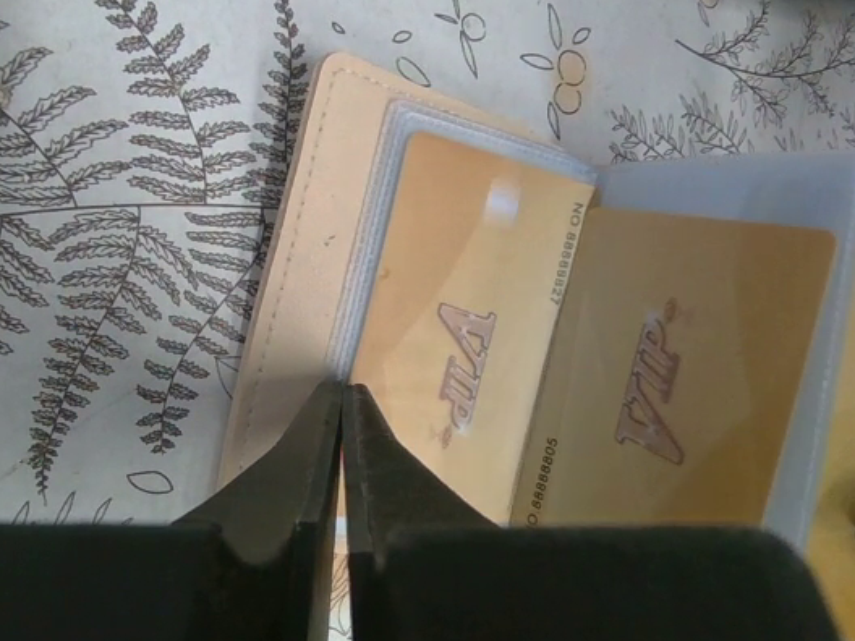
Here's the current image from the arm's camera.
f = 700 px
Q: How far is the gold card near (484, 222) displaced sideways from the gripper fingers? Answer in cm.
A: 3.2 right
Q: How far forward is the gold card near (484, 222), measured from the fingertips along where the gripper points? Answer in cm.
A: 3.5
